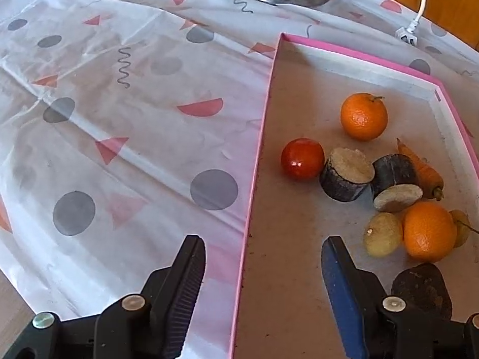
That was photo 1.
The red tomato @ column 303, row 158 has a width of 3 cm.
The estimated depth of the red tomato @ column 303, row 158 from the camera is 20 cm.
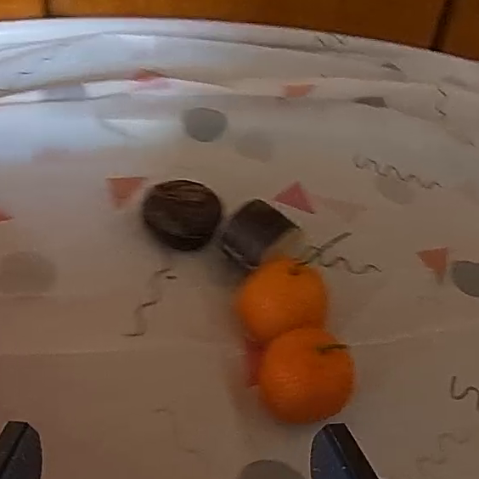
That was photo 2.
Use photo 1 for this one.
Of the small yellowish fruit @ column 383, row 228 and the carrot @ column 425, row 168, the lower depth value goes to the small yellowish fruit.
